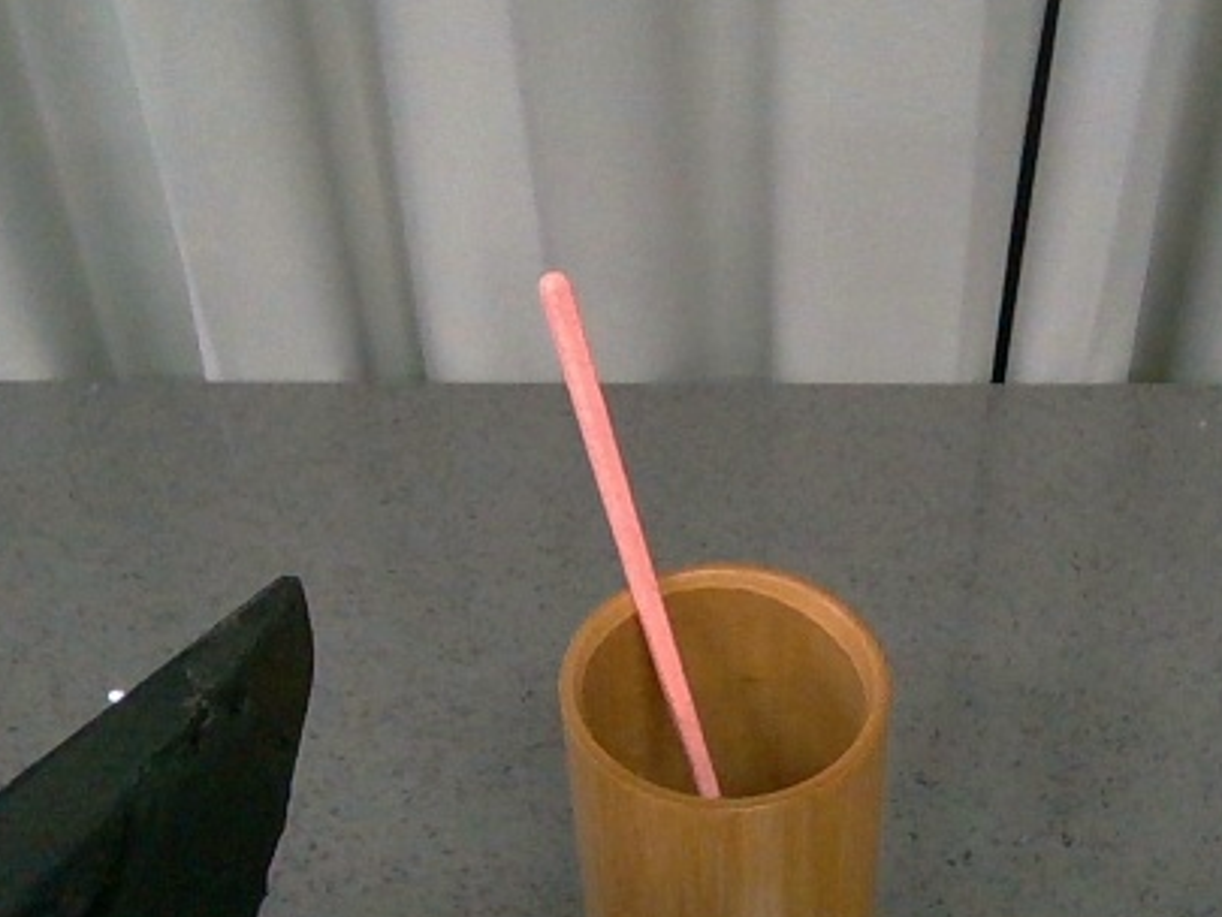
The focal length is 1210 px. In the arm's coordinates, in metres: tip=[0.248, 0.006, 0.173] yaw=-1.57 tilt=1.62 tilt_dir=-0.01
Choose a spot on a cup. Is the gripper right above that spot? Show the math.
Cup: at (731, 903)
Going straight down, the gripper lands: below the picture
Error right in the picture: about -0.001 m
Error up in the picture: about 0.109 m
Picture right, in the arm's axes = (cos(yaw), sin(yaw)) = (cos(-1.57), sin(-1.57)) = (0.001, -1.000)
Picture up, in the arm's axes = (-sin(yaw), cos(yaw)) = (1.000, 0.001)
Move = error right * picture right + error up * picture up = -0.001 * (0.001, -1.000) + 0.109 * (1.000, 0.001) = (0.109, 0.001) m
Target = tip + move = (0.248, 0.006) + (0.109, 0.001) = (0.357, 0.007) m
Distance to move = sqrt(0.109^2 + 0.001^2) = 0.109 m
Lined up (within 0.02 m)? 0.109 >= 0.02, so no
